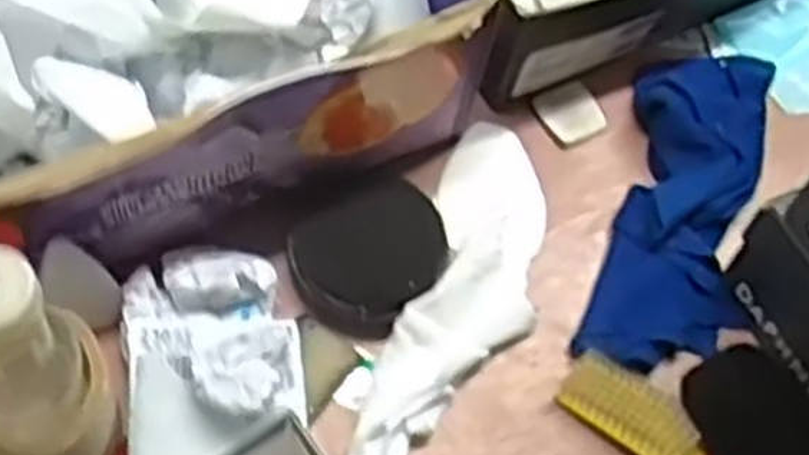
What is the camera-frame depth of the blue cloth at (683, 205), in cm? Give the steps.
Edge pixels: (723, 56), (645, 375)
Physical span across the view ≈ 20.4 cm
Span in the image = √((723 − 645)² + (375 − 56)²) = 328 px
Focal length ≈ 1110 px
Distance from the camera = focal length × physical span ÷ span in the image = 1110 × 20.4 ÷ 328 = 69.0 cm
